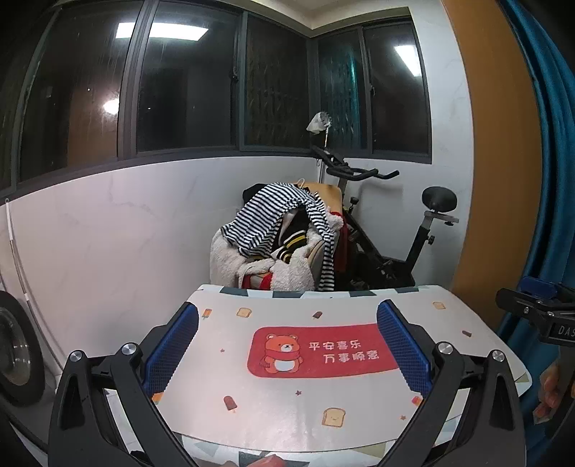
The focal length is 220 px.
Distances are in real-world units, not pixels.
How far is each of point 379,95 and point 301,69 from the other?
31.16 inches

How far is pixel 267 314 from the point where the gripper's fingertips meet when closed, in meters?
0.550

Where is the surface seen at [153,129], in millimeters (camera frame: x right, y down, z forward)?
(-744, -617, 970)

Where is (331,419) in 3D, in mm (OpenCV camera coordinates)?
(86, 339, 306)

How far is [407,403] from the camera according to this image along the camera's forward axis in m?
0.307

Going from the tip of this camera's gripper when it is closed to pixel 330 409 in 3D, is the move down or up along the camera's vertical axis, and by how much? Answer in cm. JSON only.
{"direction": "down", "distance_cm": 29.6}

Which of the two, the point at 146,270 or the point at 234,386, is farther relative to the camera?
the point at 146,270

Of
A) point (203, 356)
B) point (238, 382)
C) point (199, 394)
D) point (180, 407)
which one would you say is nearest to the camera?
point (180, 407)

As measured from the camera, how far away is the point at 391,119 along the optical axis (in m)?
1.308

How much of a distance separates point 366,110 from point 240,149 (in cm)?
100.7

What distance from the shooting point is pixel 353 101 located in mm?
1591

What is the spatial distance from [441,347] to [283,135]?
6.166 ft

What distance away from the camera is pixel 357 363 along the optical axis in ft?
1.450

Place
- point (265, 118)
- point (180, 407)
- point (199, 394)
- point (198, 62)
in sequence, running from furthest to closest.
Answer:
point (265, 118), point (198, 62), point (199, 394), point (180, 407)

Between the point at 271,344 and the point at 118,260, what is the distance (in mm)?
876

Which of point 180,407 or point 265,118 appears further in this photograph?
point 265,118

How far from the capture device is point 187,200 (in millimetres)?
1075

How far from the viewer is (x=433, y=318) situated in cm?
55.1

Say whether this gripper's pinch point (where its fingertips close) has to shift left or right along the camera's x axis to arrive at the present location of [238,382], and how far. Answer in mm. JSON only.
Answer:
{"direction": "left", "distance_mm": 102}

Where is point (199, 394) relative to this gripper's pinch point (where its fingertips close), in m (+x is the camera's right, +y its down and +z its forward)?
(-0.181, 0.292, 0.223)

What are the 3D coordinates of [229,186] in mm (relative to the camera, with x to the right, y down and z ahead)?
(-326, -307, 1233)

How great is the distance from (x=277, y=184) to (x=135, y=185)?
722 mm

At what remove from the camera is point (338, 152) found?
174.8cm

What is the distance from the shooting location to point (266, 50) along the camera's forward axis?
51.92 inches

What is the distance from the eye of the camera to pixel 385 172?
4.459ft

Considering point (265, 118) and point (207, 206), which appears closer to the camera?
point (207, 206)

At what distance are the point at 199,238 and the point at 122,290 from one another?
0.529 m
